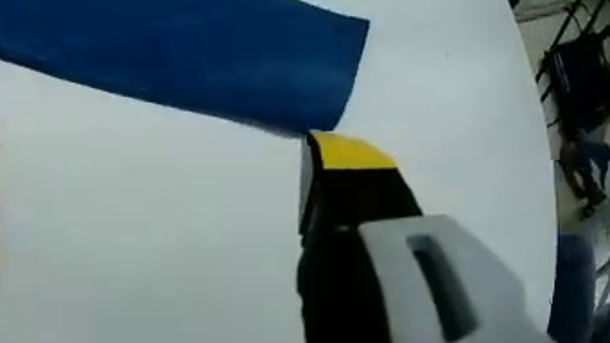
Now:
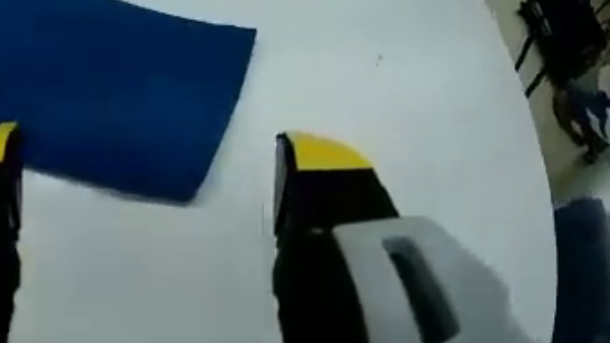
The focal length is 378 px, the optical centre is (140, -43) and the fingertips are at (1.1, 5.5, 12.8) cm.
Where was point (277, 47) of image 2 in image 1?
[377, 38]
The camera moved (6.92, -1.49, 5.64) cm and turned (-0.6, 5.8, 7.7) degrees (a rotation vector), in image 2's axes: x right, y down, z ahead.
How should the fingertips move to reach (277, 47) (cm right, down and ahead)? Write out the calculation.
In image 1: (377, 38)
Lens distortion: too large to triangulate
Estimated depth ~ 16.7 cm
Right of the camera ~ 6.4 cm
Down from the camera ~ 4.3 cm
From the fingertips = (right, down, depth) - fingertips = (6.4, 4.3, 16.7) - (1.1, 5.5, 12.8) = (5.3, -1.2, 3.9) cm
Between the fingers? no
